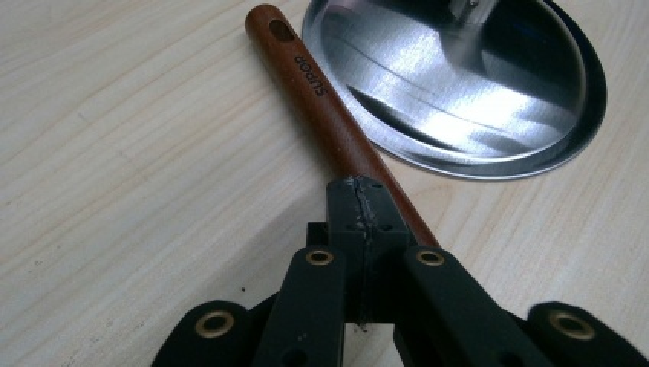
Out of the surface at [398, 121] and the surface at [49, 340], the one further from the camera is the surface at [398, 121].
The camera is separated from the surface at [37, 328] by 9.8 cm.
The surface at [37, 328] lies at a distance from the surface at [507, 207] of about 16.4 cm.
The distance between the lens and the surface at [507, 207] is 13.0 cm.
Taking depth into account, the surface at [293, 40] and the surface at [49, 340] are 12.9 cm apart.
The Euclidean distance from the surface at [398, 121] to the surface at [276, 205] measures 6.2 cm.
